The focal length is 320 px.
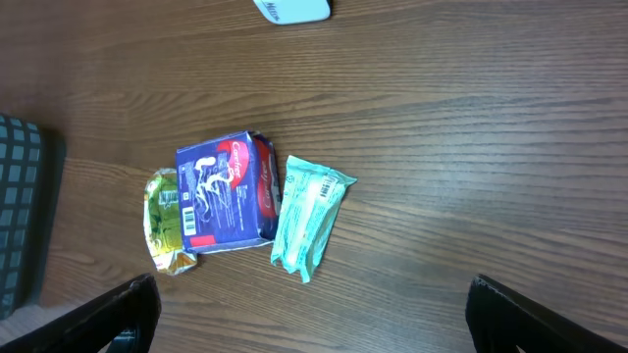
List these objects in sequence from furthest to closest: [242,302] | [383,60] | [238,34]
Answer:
[238,34] > [242,302] > [383,60]

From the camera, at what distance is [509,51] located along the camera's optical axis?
30.8 cm

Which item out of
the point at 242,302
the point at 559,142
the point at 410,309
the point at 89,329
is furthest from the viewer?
the point at 242,302

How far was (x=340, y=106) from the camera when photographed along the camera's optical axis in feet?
1.23

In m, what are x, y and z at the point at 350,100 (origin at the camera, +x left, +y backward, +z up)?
(-0.046, -0.371, 0.087)

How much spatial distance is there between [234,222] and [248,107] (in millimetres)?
161

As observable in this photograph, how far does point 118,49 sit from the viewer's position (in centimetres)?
55.0

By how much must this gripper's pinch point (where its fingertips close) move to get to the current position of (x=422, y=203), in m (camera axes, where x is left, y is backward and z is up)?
(-0.116, -0.235, 0.005)

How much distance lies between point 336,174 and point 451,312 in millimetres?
182

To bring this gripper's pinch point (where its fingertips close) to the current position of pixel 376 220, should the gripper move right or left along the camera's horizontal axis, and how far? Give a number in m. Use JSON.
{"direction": "right", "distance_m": 0.071}

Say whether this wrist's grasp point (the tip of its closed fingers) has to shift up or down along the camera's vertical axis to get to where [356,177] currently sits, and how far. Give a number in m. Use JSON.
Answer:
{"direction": "up", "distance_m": 0.031}

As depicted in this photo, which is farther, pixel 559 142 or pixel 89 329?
pixel 559 142

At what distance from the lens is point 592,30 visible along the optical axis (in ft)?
0.93

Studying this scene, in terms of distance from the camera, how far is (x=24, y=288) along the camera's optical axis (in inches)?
22.23

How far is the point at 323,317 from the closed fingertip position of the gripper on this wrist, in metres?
0.30

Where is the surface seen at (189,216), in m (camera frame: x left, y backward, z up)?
(0.146, -0.382, -0.050)

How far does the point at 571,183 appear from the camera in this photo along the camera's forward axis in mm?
280

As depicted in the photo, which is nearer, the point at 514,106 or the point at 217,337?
the point at 514,106

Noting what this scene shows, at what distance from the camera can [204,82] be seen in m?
0.46

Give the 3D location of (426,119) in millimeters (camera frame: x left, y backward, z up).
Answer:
(-122, -335, 59)

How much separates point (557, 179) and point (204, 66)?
1.481 feet

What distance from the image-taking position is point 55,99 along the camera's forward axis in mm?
615

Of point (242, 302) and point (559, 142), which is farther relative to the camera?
point (242, 302)

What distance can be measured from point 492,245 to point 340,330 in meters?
0.18

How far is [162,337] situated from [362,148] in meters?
0.39

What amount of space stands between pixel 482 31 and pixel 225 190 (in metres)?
0.32

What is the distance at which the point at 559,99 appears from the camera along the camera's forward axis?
0.29 meters
